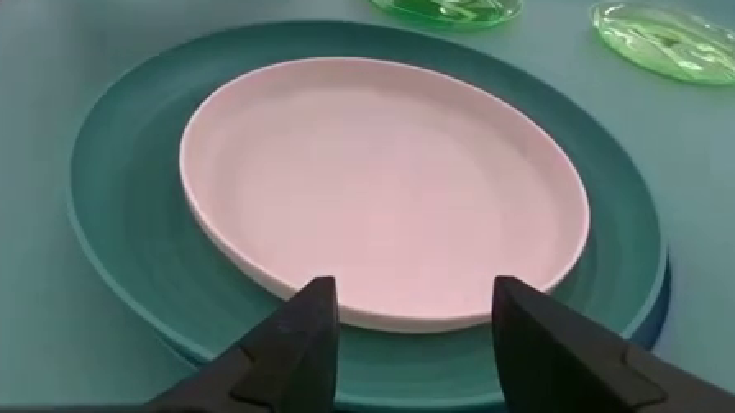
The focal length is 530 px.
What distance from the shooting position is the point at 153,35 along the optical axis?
384 millimetres

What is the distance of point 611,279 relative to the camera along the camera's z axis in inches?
8.71

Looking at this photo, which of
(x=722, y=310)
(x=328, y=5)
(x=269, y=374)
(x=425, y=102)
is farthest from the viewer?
(x=328, y=5)

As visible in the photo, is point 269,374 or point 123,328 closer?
point 269,374

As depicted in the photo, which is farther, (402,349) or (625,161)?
(625,161)

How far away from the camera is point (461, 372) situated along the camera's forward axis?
0.190 m

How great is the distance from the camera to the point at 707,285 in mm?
273

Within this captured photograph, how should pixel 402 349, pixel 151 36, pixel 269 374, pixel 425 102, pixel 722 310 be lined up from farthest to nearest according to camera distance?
pixel 151 36 → pixel 425 102 → pixel 722 310 → pixel 402 349 → pixel 269 374

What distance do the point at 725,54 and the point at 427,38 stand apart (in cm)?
33.7

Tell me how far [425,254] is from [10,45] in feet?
1.024

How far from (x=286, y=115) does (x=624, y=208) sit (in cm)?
17.3

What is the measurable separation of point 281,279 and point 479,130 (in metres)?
0.156

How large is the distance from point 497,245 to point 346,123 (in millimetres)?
105

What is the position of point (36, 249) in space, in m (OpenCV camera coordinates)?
(-0.145, 0.019, 0.232)

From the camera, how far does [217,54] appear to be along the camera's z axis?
0.288m

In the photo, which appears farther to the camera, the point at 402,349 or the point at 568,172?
the point at 568,172

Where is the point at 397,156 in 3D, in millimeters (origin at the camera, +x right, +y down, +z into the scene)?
(16, -26, 284)

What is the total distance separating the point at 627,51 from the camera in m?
0.465

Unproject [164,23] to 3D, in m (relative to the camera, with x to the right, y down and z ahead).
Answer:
(-0.150, -0.135, 0.398)

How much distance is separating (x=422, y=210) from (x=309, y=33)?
132 mm

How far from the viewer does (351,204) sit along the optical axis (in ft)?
0.837

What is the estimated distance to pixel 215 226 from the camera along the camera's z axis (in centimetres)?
21.4

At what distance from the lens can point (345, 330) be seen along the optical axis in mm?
199
